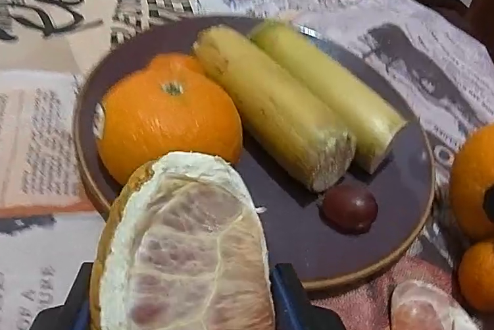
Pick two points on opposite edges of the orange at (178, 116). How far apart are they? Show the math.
Real size ≈ 6.0 cm
Edges: (94, 133), (235, 106)
Apparent size = √((235 - 94)² + (133 - 106)²) = 144 px
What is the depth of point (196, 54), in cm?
21.8
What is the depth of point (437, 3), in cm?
185.5
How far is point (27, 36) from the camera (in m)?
0.266
